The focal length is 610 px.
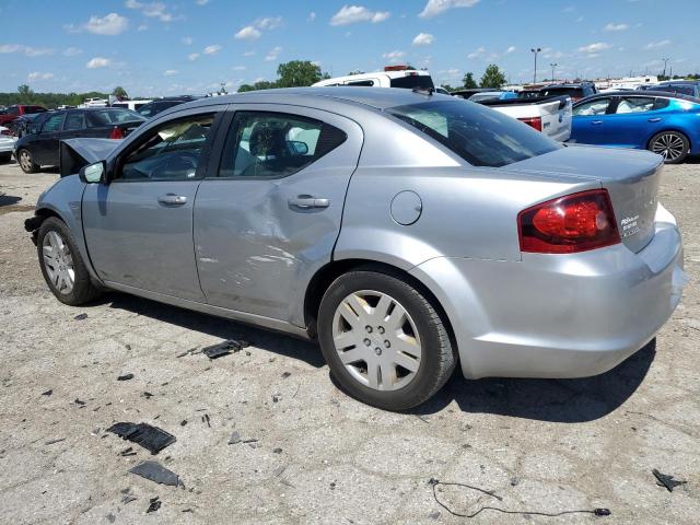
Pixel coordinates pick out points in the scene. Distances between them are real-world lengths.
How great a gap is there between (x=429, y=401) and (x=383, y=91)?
1862 millimetres

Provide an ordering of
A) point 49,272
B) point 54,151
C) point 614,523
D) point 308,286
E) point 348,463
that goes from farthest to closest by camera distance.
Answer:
point 54,151
point 49,272
point 308,286
point 348,463
point 614,523

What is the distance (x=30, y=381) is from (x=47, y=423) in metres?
0.65

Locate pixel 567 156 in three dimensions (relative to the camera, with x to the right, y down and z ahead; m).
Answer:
(1.14, -0.55, 3.19)

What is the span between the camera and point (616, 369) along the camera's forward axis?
350 centimetres

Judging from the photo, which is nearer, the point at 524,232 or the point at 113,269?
the point at 524,232

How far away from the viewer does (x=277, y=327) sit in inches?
138

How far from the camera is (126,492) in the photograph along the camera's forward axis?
262cm

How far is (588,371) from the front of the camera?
2660 millimetres

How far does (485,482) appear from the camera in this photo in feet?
8.36

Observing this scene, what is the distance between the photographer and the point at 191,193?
370cm

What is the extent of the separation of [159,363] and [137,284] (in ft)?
2.22

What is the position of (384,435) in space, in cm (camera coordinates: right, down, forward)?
(17, 84, 295)

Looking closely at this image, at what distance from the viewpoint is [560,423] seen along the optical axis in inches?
118

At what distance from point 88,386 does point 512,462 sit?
8.11 feet

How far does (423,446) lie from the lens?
2.84 meters

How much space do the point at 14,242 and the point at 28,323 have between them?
11.6 feet

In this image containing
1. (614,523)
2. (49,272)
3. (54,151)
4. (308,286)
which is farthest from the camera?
(54,151)

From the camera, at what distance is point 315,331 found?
3424 millimetres

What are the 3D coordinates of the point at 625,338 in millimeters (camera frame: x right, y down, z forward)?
(1187, 328, 2621)

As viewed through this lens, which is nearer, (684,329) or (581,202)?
(581,202)

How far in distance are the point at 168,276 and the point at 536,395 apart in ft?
7.79

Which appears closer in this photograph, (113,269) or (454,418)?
(454,418)
